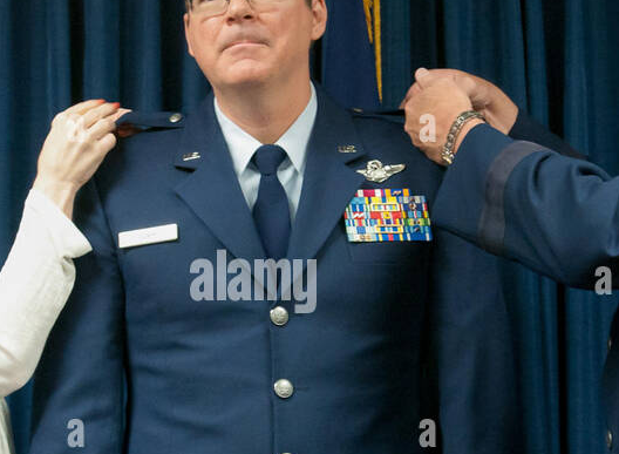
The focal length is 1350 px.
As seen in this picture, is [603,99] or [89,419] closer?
[89,419]

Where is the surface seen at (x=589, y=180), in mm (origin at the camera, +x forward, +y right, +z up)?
(1944, 395, 65)

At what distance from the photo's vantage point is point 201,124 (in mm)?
2301

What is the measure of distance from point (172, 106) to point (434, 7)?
0.62 metres

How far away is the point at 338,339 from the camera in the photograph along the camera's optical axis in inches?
84.0

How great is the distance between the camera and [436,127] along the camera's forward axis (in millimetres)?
2188

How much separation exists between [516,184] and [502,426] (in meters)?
0.41

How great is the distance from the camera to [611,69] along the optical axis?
3.01 meters

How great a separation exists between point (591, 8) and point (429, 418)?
115 cm

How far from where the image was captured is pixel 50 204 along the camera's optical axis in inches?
85.5

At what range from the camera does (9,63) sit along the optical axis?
298 cm

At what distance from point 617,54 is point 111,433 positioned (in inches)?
59.2

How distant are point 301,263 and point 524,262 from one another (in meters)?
0.37

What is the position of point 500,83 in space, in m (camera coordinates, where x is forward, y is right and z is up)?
(2.99, 0.41, 0.31)

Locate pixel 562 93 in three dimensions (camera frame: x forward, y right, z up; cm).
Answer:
(304, 56, 29)

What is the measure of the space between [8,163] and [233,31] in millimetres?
931

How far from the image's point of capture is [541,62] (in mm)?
2975

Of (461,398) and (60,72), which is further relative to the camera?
(60,72)

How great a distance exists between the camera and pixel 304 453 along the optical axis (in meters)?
2.10

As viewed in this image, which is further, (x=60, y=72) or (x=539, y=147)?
(x=60, y=72)

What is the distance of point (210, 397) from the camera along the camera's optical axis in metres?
2.12
